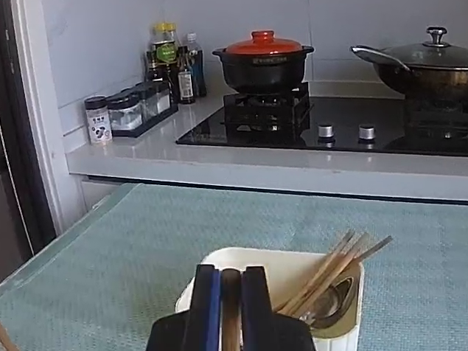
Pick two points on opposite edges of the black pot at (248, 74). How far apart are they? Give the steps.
Real size ~ 20.2 cm
Edges: (222, 72), (304, 70)
Size in the image = sqrt((304 - 222)**2 + (72 - 70)**2) = 82 px
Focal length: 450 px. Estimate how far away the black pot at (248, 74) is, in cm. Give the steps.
Distance from the camera = focal length * real size / size in the image = 450 * 20.2 / 82 = 110.9 cm
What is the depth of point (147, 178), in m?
0.971
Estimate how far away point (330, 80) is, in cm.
134.3
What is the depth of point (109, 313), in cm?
57.7
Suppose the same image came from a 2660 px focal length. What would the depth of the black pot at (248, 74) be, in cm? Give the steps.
Distance from the camera = focal length * real size / size in the image = 2660 * 20.2 / 82 = 655.3 cm
